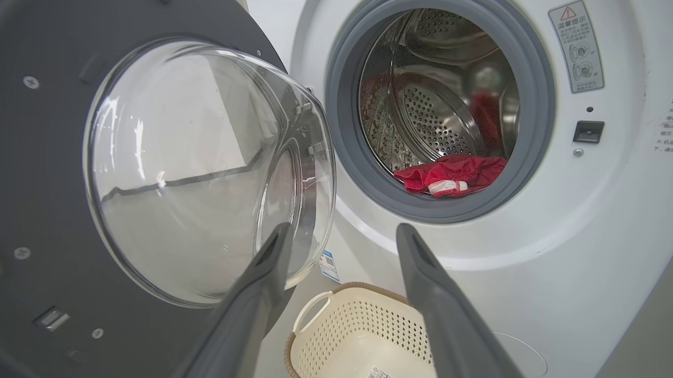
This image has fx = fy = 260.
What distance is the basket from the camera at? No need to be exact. 56 centimeters
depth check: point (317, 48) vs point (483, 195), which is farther point (317, 48)
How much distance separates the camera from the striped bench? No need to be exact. This photo doesn't show any striped bench.
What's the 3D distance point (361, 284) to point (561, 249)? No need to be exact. 34 centimeters
